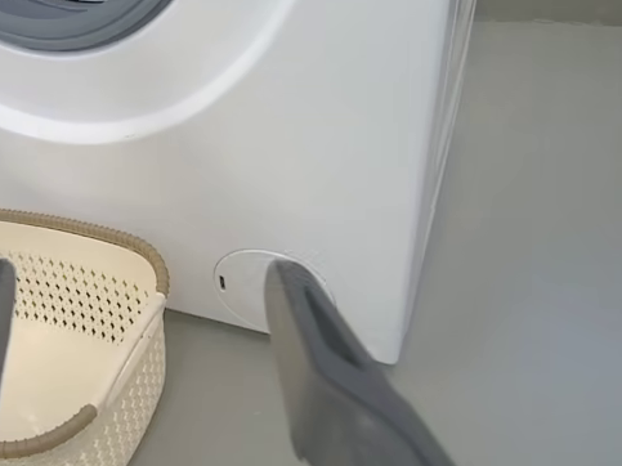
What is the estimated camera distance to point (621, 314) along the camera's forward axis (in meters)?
0.627

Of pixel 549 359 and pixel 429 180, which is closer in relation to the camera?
pixel 429 180

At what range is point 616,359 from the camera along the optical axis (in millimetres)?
591

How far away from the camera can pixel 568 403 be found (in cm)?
55.6

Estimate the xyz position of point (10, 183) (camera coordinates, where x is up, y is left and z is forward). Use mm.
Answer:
(44, 277, 544)

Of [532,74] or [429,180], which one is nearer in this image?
[429,180]

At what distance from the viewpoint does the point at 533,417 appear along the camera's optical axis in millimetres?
545

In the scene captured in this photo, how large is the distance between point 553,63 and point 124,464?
777 millimetres

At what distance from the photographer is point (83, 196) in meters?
0.529

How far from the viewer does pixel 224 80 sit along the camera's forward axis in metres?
0.427

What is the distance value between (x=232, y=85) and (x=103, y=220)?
0.653 ft

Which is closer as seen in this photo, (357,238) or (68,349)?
(357,238)

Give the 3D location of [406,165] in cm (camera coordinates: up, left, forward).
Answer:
(4.4, -5.8, 43.2)

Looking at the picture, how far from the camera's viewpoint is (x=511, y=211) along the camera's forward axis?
0.735 m

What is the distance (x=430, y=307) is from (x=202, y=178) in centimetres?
25.6

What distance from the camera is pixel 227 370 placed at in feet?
1.868

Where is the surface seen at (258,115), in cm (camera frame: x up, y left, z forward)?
(8.0, 3.4, 43.2)

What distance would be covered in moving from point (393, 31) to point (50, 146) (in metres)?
0.291

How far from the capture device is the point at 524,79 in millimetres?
924

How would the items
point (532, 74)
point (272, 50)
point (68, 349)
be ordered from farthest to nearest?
point (532, 74) > point (68, 349) > point (272, 50)

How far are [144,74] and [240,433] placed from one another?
0.295 m

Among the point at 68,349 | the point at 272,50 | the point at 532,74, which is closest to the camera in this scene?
the point at 272,50

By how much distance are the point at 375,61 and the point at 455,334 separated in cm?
29.8
